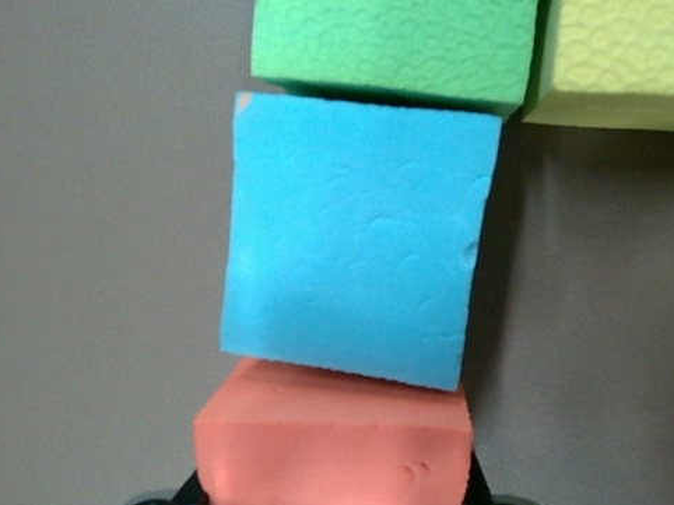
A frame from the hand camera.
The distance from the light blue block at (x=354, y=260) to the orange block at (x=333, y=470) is 2 inches.
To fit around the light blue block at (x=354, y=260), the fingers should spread 2 inches.
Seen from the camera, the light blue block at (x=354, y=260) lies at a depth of 5 inches.
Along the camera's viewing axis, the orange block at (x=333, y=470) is 5 inches out.
